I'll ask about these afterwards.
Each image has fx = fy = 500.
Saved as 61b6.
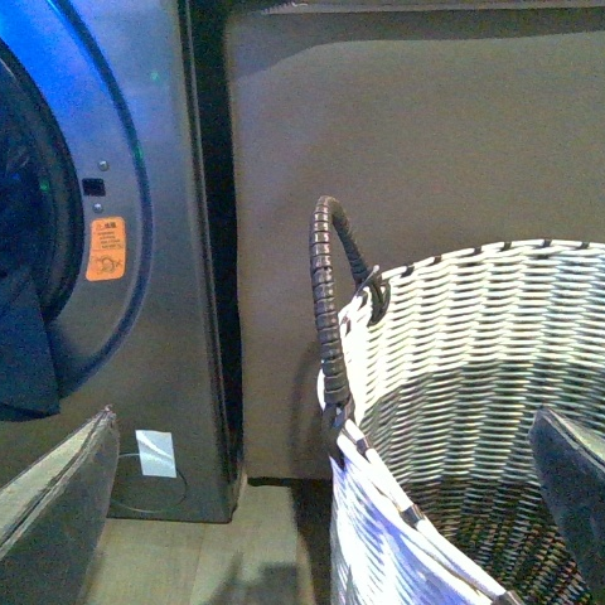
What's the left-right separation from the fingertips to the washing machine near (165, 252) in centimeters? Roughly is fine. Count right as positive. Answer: -11
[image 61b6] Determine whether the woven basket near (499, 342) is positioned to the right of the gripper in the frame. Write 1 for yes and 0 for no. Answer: 1
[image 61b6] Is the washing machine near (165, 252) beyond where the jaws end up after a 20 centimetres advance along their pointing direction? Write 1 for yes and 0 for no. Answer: 1
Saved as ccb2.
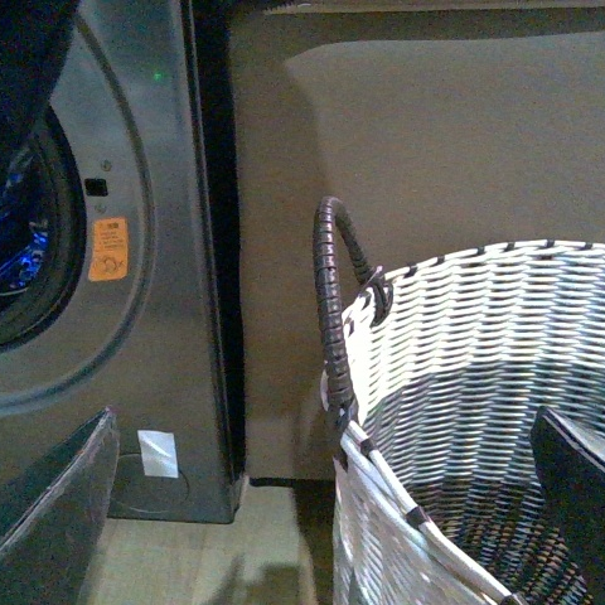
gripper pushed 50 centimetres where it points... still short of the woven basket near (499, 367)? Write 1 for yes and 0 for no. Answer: 0
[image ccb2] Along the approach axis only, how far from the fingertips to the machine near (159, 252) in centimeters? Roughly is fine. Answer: 34
